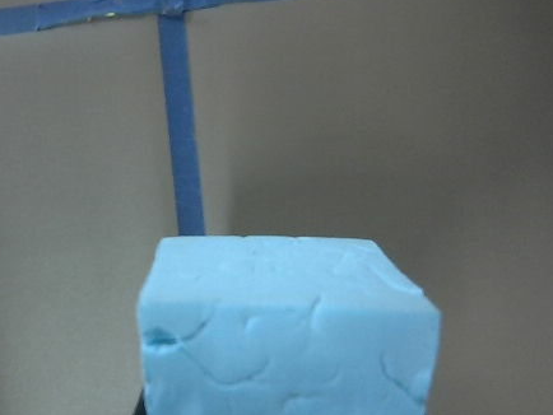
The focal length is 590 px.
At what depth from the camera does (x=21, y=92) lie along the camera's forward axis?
0.211 m

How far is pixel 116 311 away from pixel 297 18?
126 mm

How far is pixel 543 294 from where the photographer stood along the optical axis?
0.218 metres

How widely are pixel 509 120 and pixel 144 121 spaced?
0.129 metres

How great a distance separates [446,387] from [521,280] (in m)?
0.047

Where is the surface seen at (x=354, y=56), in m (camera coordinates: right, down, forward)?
(0.028, -0.054, 0.210)

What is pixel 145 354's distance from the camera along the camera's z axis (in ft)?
0.380

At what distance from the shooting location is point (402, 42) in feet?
0.688

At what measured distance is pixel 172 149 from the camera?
0.699 ft

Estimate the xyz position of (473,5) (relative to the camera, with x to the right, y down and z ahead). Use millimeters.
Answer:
(68, -70, 209)

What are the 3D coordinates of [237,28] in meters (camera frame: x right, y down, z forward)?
(-0.014, -0.064, 0.209)

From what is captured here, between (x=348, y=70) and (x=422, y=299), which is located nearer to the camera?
(x=422, y=299)

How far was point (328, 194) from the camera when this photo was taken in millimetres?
214

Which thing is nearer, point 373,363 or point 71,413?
point 373,363

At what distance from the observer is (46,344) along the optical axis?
21.9 centimetres

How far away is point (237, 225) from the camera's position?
8.48 inches

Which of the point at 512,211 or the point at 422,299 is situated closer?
the point at 422,299

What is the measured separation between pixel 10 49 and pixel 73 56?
24 mm

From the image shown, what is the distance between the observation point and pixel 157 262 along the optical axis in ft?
0.450

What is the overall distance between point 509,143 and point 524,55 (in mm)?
31

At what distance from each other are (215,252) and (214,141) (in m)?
0.075
